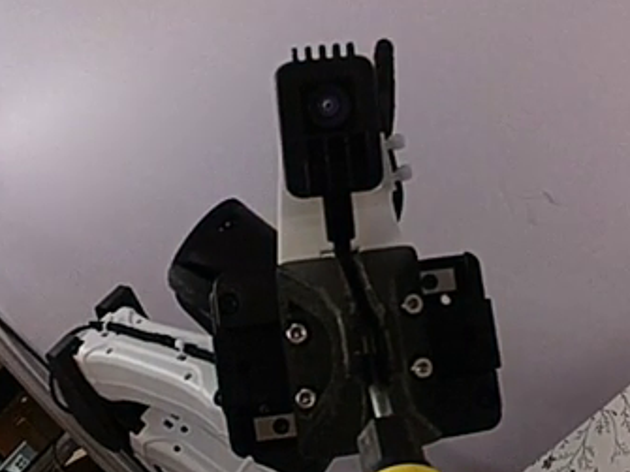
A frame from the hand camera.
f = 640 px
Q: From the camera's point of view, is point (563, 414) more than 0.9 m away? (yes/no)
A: no
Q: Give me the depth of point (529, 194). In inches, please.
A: I'd estimate 25.3 in.
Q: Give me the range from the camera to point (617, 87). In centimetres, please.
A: Close to 61.2 cm.
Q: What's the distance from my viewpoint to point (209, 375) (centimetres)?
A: The depth is 40.4 cm.
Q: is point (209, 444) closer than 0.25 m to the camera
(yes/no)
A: no
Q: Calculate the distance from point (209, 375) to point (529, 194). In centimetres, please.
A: Roughly 39.9 cm.
